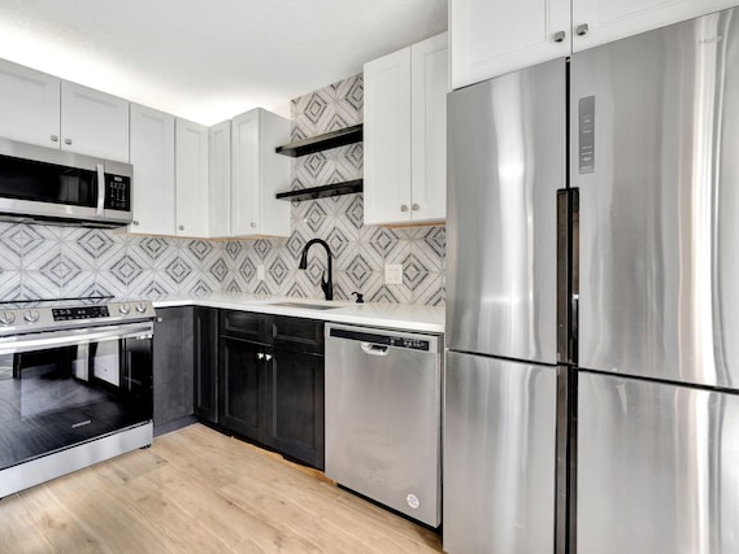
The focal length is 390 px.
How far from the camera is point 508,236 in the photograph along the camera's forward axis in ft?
4.63

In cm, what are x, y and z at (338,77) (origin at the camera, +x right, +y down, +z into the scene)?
(-22, -141, 274)

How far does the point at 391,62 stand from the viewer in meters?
2.20

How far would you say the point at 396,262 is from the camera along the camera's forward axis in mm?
2543

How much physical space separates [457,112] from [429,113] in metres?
0.55

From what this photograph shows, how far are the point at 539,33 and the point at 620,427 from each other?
1.35 meters

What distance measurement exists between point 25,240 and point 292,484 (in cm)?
234

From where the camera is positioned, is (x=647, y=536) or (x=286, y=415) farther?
(x=286, y=415)

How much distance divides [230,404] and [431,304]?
150 centimetres

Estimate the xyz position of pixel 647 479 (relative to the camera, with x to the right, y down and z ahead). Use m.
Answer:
(0.83, 0.61, 1.19)

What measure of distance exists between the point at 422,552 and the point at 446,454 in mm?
437

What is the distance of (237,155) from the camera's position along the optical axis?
305 centimetres

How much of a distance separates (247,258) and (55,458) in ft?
6.25

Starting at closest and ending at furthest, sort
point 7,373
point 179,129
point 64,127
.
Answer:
1. point 7,373
2. point 64,127
3. point 179,129

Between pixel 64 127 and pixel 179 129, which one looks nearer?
pixel 64 127

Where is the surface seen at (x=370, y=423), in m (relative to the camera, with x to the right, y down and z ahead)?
(0.00, 0.71, 1.89)

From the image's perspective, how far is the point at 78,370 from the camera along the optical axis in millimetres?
2199

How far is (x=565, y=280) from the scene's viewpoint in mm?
1311

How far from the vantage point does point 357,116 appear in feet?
8.91

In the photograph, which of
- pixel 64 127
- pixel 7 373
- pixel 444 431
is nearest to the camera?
pixel 444 431

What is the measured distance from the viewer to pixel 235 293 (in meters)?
3.46

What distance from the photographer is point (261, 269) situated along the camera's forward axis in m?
3.34

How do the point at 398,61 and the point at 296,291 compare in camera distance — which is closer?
the point at 398,61
